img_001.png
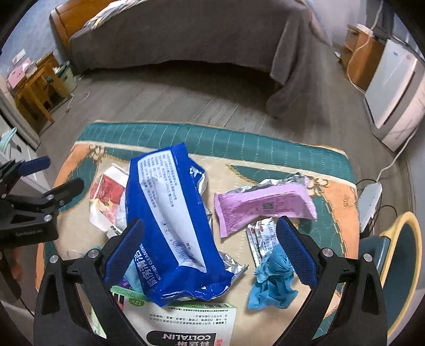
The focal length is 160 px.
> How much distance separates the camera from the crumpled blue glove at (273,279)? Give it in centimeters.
11.4 cm.
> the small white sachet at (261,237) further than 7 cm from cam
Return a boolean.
True
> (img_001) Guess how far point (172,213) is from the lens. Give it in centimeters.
12.7 cm.
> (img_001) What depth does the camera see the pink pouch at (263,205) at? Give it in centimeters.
16.3 cm.
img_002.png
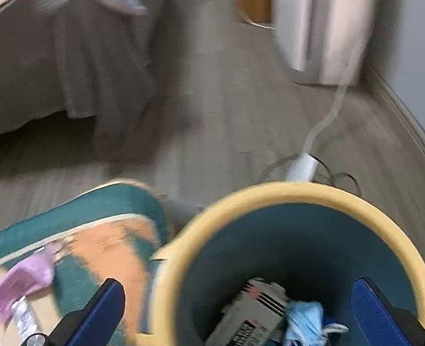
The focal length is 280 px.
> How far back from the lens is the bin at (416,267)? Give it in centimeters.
20.6 cm.
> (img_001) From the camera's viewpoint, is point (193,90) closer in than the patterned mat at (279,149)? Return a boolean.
False
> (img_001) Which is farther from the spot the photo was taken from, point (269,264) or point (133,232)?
Point (269,264).
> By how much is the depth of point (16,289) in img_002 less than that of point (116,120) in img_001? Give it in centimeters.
36.5 cm.
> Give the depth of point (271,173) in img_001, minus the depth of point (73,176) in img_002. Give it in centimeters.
-51.0 cm.
